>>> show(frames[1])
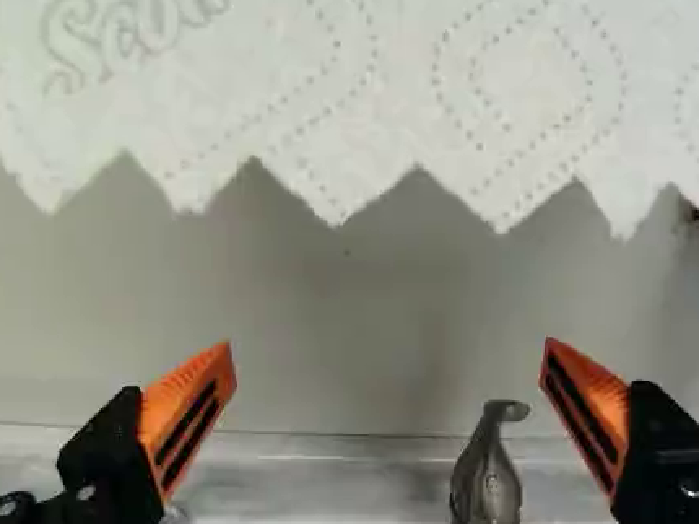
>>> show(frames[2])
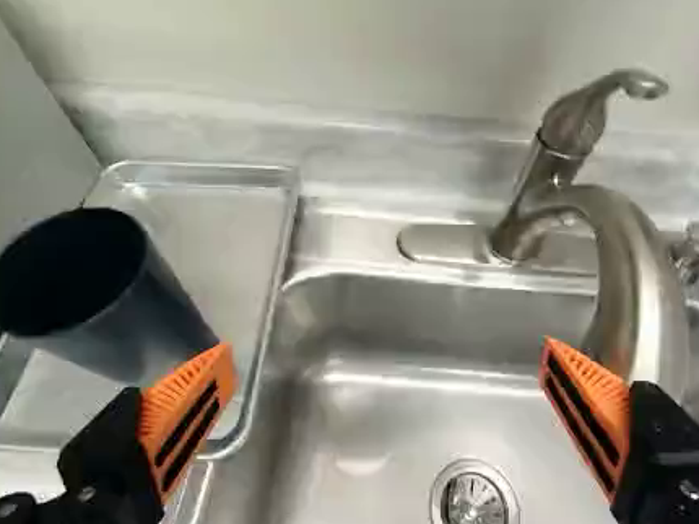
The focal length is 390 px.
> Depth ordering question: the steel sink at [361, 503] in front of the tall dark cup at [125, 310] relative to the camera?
no
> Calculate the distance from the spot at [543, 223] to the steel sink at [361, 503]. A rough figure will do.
They're about 16 inches apart.
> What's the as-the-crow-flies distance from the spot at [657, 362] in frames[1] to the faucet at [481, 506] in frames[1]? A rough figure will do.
Roughly 9 inches.
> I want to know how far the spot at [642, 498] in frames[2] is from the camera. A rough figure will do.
Around 4 inches.
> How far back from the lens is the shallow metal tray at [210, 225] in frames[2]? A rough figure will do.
19 inches from the camera.
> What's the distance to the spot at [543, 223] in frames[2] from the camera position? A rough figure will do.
Estimated at 13 inches.
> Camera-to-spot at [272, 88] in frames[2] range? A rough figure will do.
Somewhere near 17 inches.
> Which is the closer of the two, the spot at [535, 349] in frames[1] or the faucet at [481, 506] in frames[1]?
The faucet at [481, 506] in frames[1] is closer.
